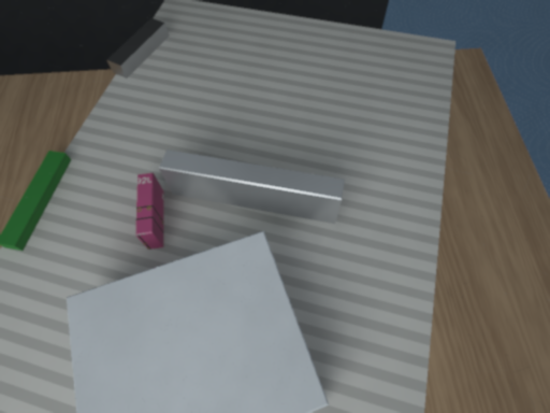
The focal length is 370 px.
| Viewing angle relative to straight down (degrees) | 28° |
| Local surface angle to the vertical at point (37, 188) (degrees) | 90° |
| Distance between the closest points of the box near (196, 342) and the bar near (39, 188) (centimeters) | 8 cm |
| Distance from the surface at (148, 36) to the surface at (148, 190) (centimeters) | 20 cm |
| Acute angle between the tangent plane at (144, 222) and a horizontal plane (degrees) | 0° |
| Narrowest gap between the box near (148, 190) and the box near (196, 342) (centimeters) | 3 cm |
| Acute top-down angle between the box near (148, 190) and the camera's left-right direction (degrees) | 82° |
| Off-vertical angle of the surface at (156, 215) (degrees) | 2° |
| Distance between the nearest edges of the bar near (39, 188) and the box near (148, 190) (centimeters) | 8 cm |
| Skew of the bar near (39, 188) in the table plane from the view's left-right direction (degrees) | 79° |
